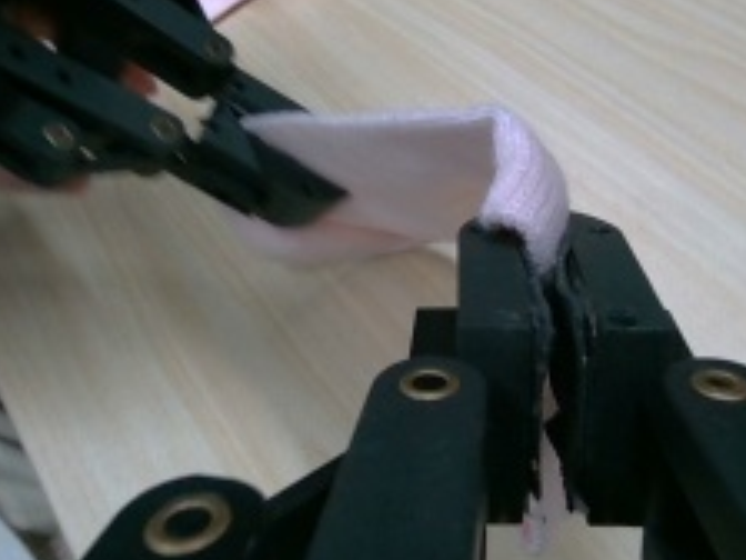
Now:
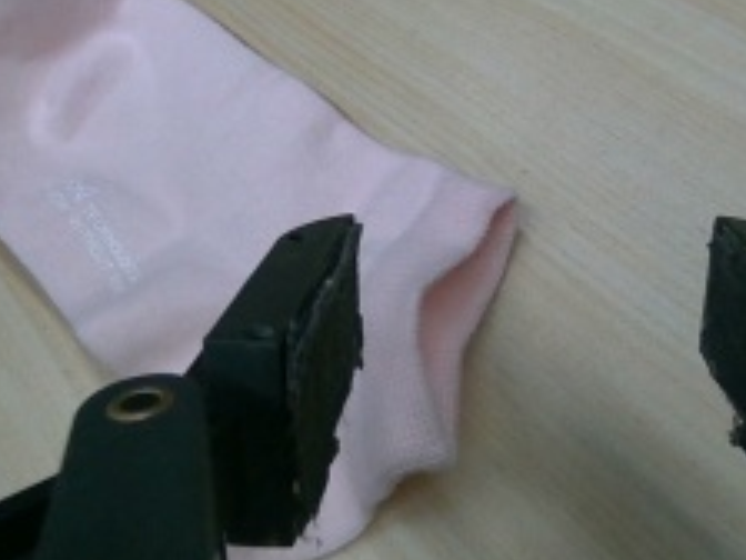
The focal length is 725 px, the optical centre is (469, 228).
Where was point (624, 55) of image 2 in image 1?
[740, 299]
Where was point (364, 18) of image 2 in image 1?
hidden
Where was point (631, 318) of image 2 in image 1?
out of view
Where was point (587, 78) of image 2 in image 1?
[710, 314]
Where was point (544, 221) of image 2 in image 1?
hidden
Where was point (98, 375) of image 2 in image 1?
hidden
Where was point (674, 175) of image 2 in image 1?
out of view
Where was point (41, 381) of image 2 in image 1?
hidden
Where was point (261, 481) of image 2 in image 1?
on the gripper
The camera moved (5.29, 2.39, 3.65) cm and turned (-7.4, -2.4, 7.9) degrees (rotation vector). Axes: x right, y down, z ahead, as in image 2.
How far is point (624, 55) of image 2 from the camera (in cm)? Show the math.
Same point in image 1: (740, 299)
Lens distortion: small
Corrected for the turn = (740, 299) rotated by (7.4, 2.4, -7.9) degrees = (776, 165)
Parallax in x = 776 - 624 = 152 px
Pixels from centre = 776 - 469 = 307 px
Depth = (focal length · move right - pixels from centre · move ahead) / parallax = (725 · 5.29 - 307 · 3.65) / 152 = (3835.25 - 1120.55) / 152 = 2714.7 / 152 = 17.9 cm
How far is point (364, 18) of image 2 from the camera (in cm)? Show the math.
Same point in image 1: hidden, so can't triangulate
Estimated depth ≈ 20.0 cm
